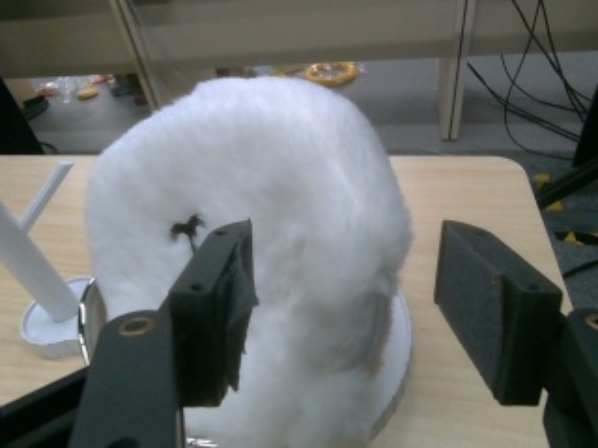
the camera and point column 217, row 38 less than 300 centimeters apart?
yep
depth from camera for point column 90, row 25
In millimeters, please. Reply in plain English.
Seen from the camera, point column 90, row 25 lies at a depth of 1577 millimeters.
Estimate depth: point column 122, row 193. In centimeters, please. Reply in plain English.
The range from the camera to point column 122, row 193 is 15.4 centimeters.
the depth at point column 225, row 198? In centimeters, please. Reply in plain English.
Measured from the camera, point column 225, row 198 is 13.4 centimeters away.
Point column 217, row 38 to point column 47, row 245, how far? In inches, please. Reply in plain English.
The segment joining point column 217, row 38 and point column 47, row 245 has a length of 51.7 inches.
